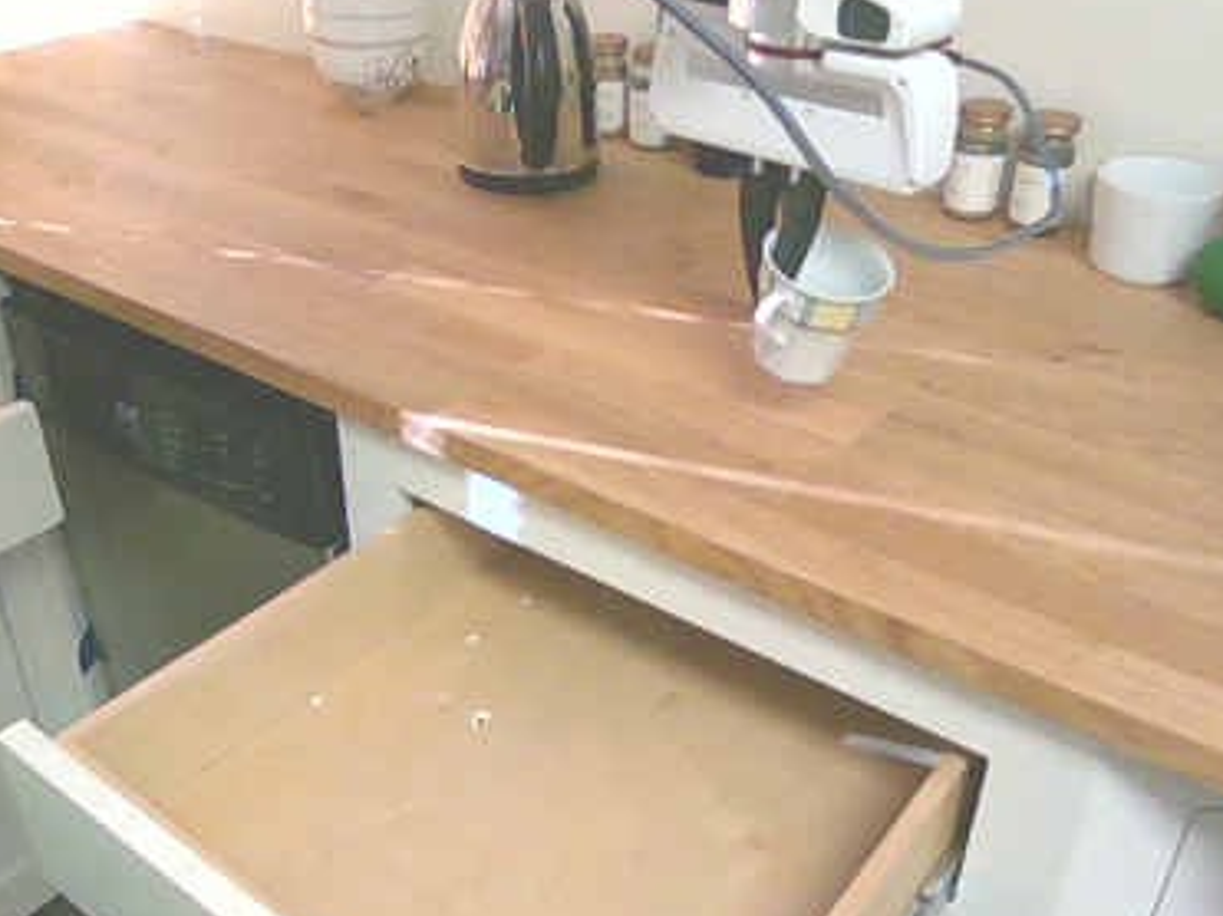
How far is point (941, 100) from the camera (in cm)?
70.0
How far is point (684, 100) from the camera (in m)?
0.810
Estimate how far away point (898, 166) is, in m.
0.719
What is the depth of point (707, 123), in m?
0.803
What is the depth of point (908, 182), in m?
0.719
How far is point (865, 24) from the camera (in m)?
0.688
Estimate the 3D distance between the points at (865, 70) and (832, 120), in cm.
3.7
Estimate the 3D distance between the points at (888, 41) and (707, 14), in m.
0.136
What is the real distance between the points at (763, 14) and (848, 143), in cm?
8.7
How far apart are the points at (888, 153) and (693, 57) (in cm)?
14.7
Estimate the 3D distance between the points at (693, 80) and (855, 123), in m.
0.117
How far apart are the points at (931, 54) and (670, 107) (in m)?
0.176
